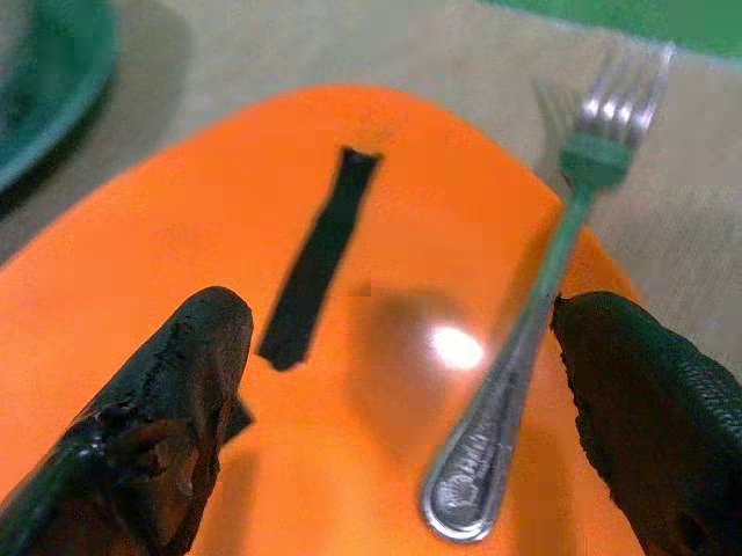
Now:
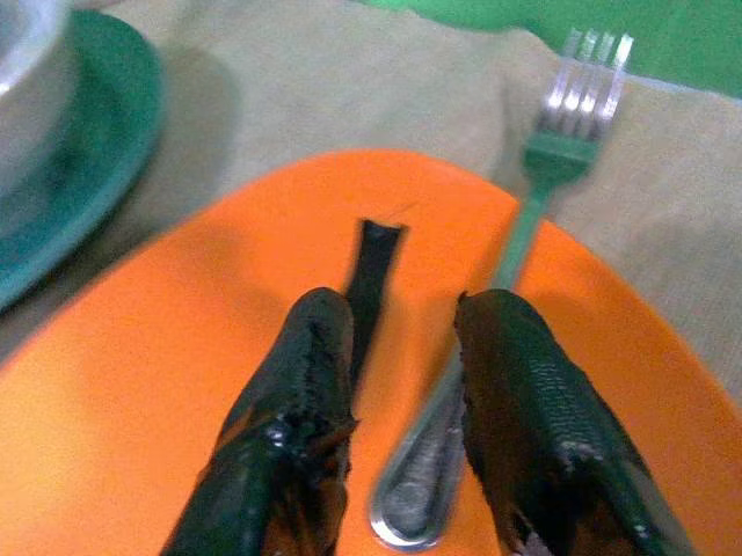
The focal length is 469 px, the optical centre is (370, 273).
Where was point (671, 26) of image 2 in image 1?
out of view
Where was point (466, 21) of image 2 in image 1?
out of view
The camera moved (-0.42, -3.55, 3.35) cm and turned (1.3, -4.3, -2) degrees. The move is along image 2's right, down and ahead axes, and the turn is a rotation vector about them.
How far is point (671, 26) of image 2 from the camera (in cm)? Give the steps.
Match in image 1: out of view, so can't triangulate
Depth ≈ 16.0 cm
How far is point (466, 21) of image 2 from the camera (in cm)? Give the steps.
Match in image 1: out of view, so can't triangulate
Depth ≈ 21.0 cm
